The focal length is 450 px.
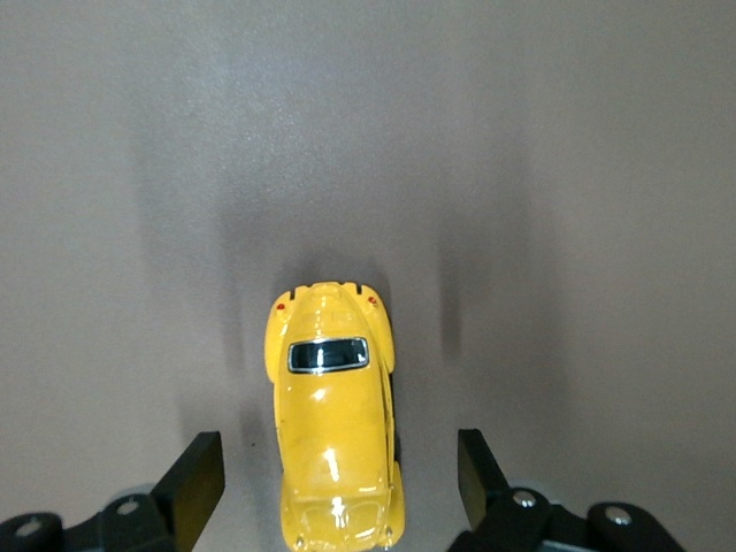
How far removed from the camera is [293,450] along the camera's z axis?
0.487 feet

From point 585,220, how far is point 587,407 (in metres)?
0.081

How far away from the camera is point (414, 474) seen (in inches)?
7.49

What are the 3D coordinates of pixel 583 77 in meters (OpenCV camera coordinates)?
(0.085, -0.080, 0.175)

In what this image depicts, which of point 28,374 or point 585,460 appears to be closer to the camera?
point 28,374

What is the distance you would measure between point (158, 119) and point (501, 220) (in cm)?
13.9

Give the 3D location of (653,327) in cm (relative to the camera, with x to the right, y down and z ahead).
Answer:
(12.2, 2.1, 19.0)

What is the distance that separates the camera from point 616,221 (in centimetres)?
18.3

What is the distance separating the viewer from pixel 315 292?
0.151 metres

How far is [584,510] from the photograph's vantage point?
19.8cm

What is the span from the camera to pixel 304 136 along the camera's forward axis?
0.171m

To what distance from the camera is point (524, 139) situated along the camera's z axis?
17.7 centimetres

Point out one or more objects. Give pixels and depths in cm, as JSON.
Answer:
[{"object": "car", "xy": [334, 426], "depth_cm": 14.7}]

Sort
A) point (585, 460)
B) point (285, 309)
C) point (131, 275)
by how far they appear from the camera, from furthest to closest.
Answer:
point (585, 460)
point (131, 275)
point (285, 309)

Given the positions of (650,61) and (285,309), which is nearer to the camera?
(285,309)

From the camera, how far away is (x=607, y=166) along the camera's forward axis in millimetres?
180

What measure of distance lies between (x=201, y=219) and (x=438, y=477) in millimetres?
146
